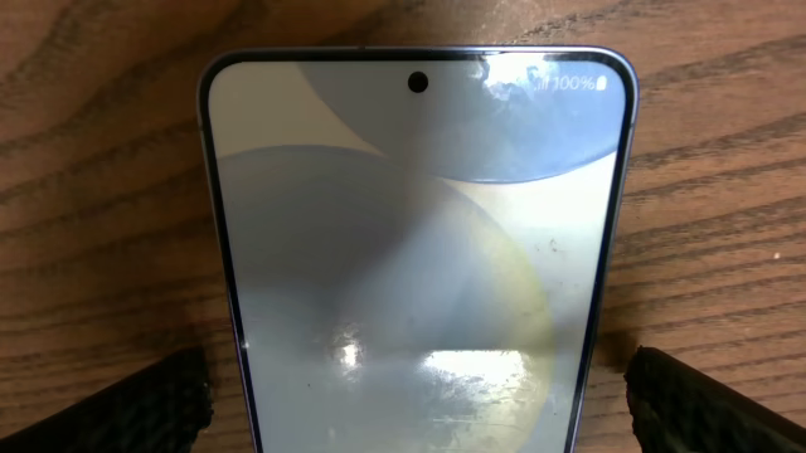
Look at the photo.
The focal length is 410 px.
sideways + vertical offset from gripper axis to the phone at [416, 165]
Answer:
0 inches to the right / 2 inches up.
